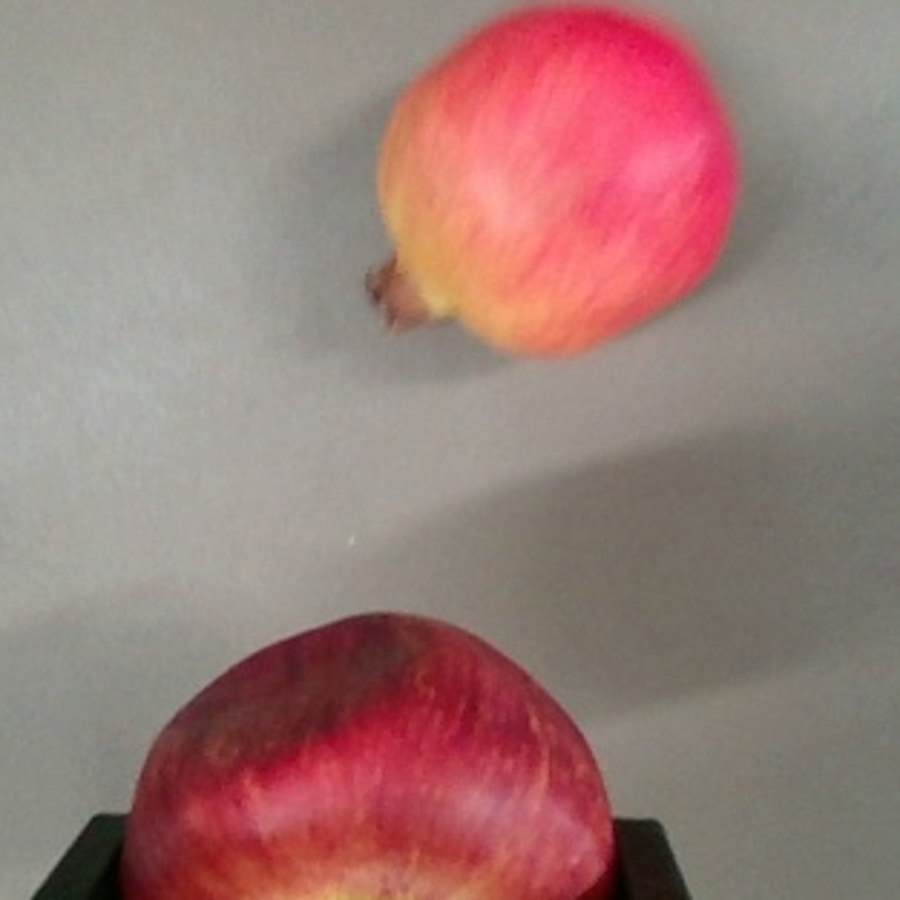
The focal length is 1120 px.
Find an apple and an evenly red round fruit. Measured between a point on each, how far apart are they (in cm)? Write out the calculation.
Apple: pixel (366, 855), depth ~ 12.7 cm
Evenly red round fruit: pixel (559, 168), depth ~ 21.4 cm
Gap in the image plane ~ 10.7 cm
Depth gap = 21.4 - 12.7 = 8.7 cm
Distance = sqrt(gap in the image plane**2 + depth gap**2) = sqrt(10.7**2 + 8.7**2) = 13.8 cm
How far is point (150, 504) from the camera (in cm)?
30.0
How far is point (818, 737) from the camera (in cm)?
30.6
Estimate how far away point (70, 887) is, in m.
0.134
